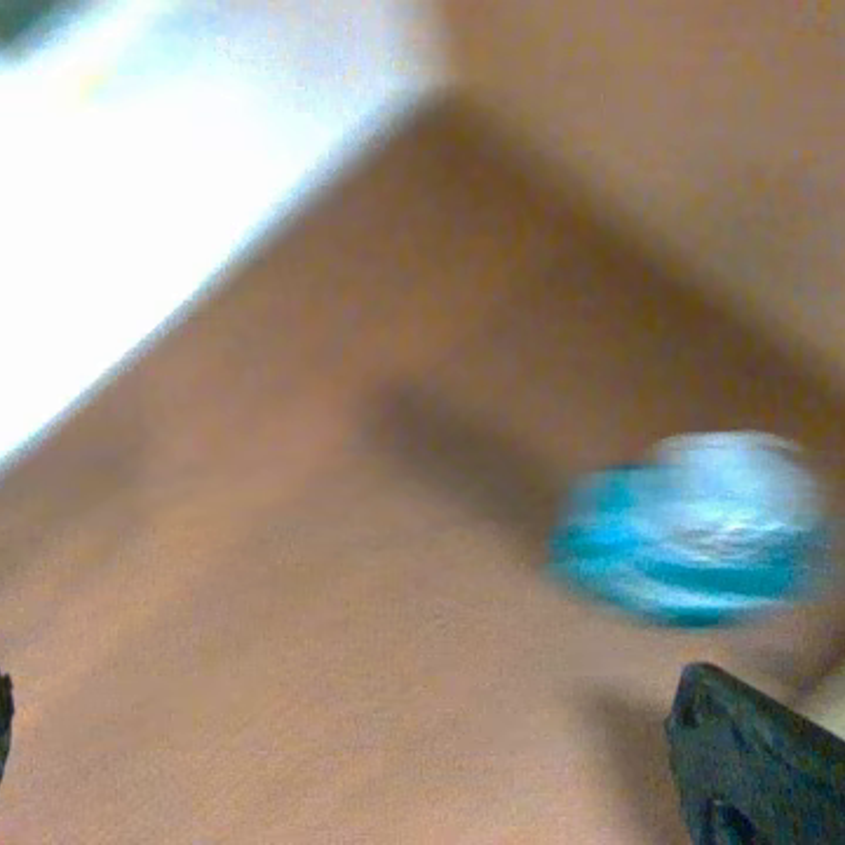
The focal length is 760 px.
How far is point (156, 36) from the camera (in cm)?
37.1
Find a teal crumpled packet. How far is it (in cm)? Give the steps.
Location: (691, 529)
Endpoints: (555, 530), (829, 530)
Size in the image = 829 - 555 = 274 px
True size ~ 12.4 cm
Distance from the camera = focal length * true size / size in the image = 760 * 12.4 / 274 = 34.4 cm
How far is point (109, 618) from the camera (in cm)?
43.4
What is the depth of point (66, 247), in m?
0.422
